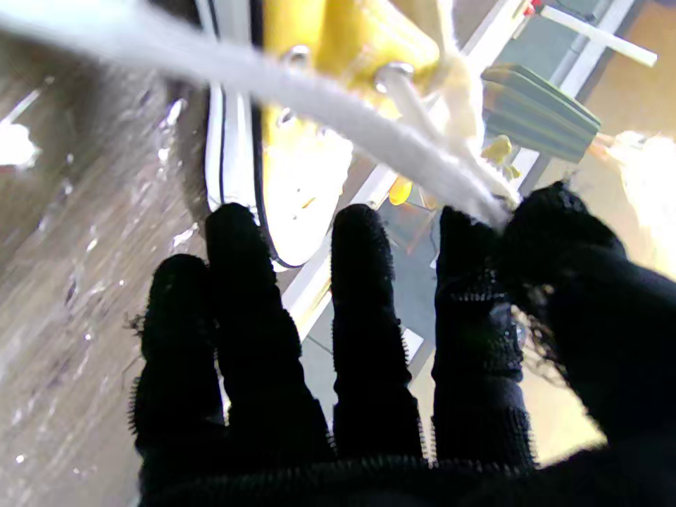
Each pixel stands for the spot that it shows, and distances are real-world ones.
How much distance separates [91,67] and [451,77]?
0.10 meters

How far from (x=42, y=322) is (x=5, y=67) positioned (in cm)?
9.7

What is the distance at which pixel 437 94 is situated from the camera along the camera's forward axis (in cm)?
11.8

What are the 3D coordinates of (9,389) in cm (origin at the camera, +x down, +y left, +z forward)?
(5.3, 12.8, 14.9)

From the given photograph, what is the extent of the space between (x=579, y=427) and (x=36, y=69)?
0.64 meters

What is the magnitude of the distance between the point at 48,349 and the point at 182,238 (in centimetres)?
7.5

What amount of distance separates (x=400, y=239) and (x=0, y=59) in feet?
1.55

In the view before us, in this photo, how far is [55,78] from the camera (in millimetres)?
99

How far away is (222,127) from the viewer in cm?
16.7

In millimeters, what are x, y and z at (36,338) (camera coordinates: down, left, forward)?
(33, 115, 147)

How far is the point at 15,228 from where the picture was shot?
0.11 metres

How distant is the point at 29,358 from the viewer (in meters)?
0.15

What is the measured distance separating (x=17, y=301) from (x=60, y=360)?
0.179 ft

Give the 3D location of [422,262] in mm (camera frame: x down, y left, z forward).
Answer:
(12, -115, 520)

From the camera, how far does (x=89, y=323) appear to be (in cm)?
17.3

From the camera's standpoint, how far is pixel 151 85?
127 mm

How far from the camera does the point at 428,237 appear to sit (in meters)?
0.53

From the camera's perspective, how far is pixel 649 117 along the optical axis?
0.59 metres
